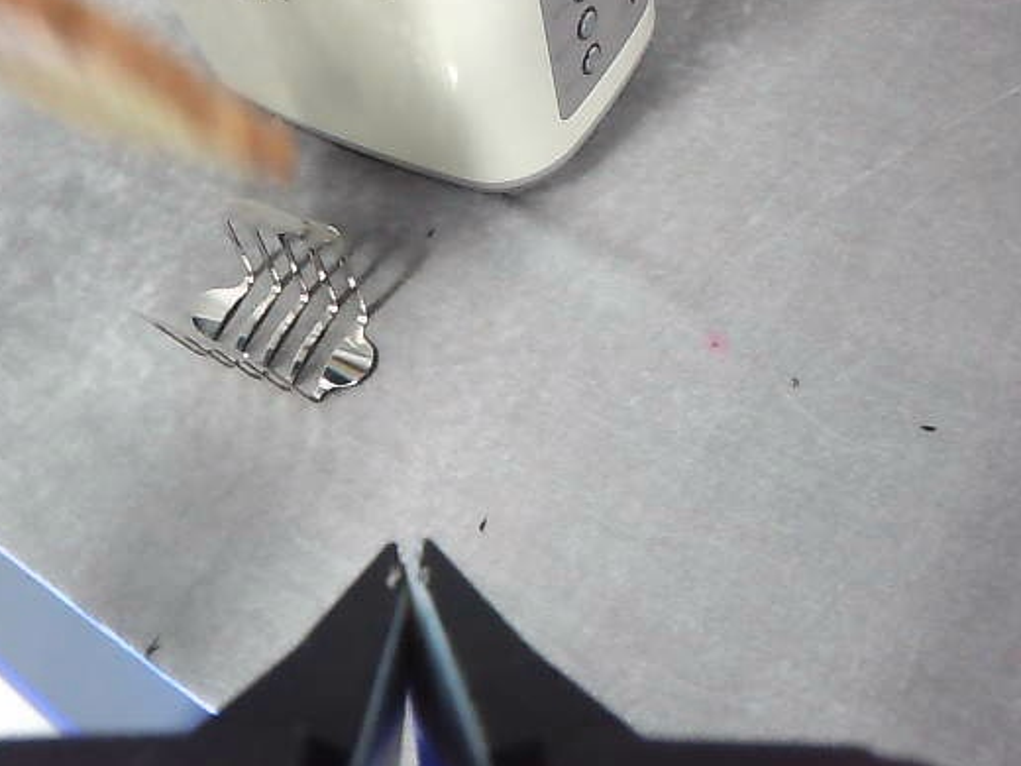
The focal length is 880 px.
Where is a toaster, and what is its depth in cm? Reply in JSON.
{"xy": [462, 54], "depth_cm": 36.5}
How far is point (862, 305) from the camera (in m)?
0.385
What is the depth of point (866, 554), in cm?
34.3
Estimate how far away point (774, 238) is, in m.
0.410
